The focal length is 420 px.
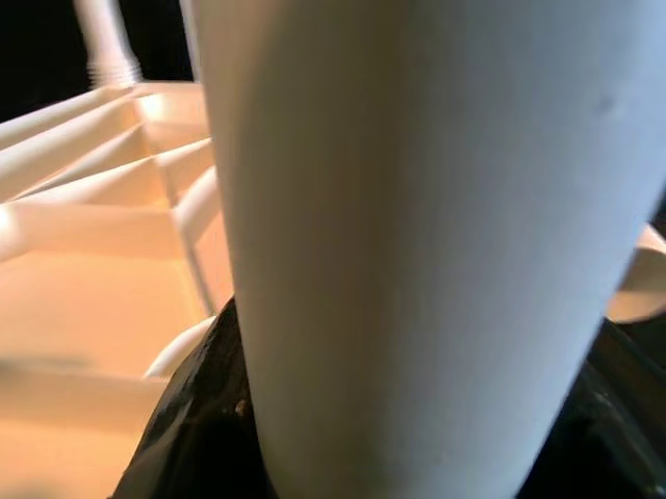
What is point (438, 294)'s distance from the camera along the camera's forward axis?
50 mm

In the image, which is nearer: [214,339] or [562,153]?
[562,153]

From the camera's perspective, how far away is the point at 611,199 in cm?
4.7

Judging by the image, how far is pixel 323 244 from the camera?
0.049m

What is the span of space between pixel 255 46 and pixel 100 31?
51.9cm

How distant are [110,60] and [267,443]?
52.2cm

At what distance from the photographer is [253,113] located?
0.154 ft

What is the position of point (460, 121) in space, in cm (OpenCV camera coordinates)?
(1.3, -1.2, 4.3)

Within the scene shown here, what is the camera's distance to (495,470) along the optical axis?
0.182 ft

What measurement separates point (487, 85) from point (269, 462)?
5.8 centimetres

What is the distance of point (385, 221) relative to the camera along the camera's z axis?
1.86 inches

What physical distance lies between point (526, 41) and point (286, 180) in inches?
1.09

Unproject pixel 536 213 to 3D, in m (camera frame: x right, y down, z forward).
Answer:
(0.023, -0.003, 0.047)

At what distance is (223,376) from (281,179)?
0.031 metres

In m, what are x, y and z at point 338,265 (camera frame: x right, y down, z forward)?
(0.001, 0.003, 0.050)

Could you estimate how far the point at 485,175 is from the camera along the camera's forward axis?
0.045 m

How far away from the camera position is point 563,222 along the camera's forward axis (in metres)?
0.047

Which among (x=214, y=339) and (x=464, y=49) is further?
(x=214, y=339)

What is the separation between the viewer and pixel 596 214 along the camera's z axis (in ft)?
0.156
